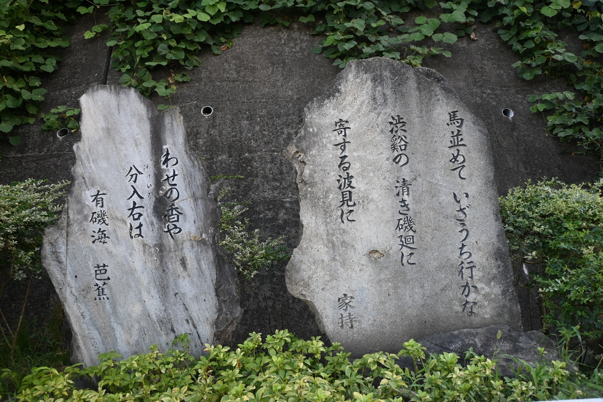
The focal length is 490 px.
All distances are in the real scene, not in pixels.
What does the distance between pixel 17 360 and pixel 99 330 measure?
3.78 ft

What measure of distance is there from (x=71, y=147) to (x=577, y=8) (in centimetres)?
563

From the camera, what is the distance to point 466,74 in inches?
210

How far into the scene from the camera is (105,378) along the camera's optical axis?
291 centimetres

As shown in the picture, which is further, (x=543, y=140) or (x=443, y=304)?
(x=543, y=140)

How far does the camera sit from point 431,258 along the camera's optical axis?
133 inches

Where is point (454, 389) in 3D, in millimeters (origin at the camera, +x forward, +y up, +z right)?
(2518, -961, 782)

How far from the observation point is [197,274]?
3340 millimetres

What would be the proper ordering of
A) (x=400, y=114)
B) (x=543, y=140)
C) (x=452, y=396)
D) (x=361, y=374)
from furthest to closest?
(x=543, y=140), (x=400, y=114), (x=361, y=374), (x=452, y=396)

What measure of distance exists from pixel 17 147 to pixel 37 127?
0.97 ft

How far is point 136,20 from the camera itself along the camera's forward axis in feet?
18.2

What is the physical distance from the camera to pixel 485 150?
3.46m

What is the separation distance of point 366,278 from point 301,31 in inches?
131

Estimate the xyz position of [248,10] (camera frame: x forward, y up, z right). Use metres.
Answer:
(5.56, 2.14, -0.60)

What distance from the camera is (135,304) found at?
11.1 feet

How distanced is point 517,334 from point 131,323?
2.55m

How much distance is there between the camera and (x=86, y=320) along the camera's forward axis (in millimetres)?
3391

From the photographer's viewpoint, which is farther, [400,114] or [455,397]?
[400,114]

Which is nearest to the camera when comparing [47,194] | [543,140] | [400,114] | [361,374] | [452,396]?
[452,396]

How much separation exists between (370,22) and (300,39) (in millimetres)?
783

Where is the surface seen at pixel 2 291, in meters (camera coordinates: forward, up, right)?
(4.54, -0.84, -2.75)

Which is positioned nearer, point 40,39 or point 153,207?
point 153,207

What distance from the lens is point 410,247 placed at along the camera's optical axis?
3.37 metres
